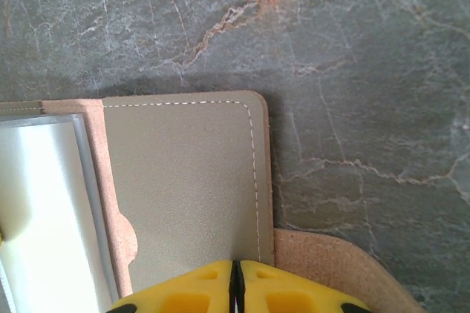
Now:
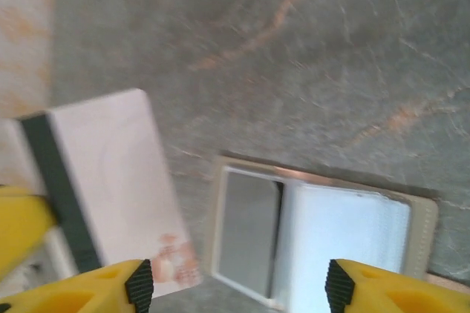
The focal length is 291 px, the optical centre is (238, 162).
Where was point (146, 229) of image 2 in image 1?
out of view
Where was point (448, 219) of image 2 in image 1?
[370, 203]
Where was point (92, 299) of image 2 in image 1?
on the gripper
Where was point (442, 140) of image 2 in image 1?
[366, 29]
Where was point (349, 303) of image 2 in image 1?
on the gripper
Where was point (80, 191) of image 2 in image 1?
out of view
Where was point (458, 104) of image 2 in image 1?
out of view
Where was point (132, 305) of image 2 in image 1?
on the gripper
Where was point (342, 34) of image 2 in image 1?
out of view
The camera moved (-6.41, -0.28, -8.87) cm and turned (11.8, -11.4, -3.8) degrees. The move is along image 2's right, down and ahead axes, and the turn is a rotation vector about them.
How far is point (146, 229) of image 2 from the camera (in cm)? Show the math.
Match in image 1: out of view, so can't triangulate
Estimated depth ≈ 11.7 cm
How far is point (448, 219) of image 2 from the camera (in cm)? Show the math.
Match in image 1: (370, 203)
Lens distortion: small
Corrected for the turn = (370, 203) rotated by (-11.8, 11.4, 3.8) degrees = (453, 289)
Parallax in y = 289 - 219 = 70 px
Pixels from centre = 289 - 162 = 127 px
Depth = (focal length · move down - pixels from centre · move ahead) / parallax = (291 · (-0.28) - 127 · (-8.87)) / 70 = (-81.48 - (-1126.49)) / 70 = 1045.01 / 70 = 14.9 cm
